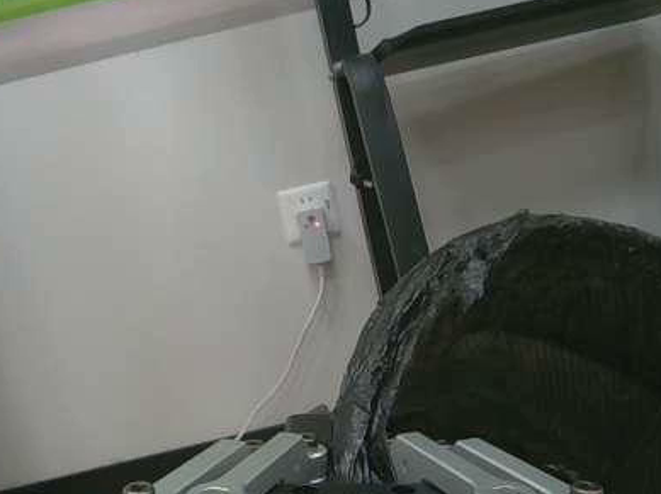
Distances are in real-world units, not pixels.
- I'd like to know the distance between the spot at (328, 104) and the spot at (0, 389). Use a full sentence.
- Between the spot at (328, 104) and the spot at (0, 389), the distance is 68.9 centimeters.
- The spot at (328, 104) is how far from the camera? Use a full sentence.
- The camera sees the spot at (328, 104) at a depth of 102.9 centimeters.
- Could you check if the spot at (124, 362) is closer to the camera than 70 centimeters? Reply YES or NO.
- NO.
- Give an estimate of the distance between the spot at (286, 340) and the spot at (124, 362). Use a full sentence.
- From the spot at (286, 340) to the spot at (124, 362) it is 26.1 centimeters.
